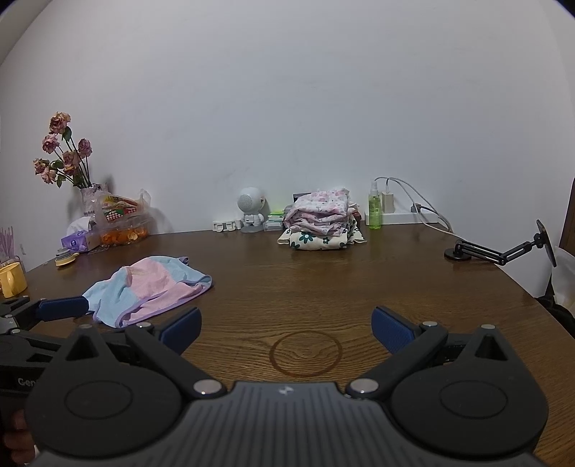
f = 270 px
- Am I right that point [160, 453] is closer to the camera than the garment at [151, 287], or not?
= yes
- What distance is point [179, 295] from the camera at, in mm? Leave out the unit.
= 410
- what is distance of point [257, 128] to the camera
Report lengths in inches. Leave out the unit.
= 30.3
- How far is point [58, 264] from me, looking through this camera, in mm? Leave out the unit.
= 645
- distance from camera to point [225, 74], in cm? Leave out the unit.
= 72.9
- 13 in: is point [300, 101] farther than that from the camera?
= yes
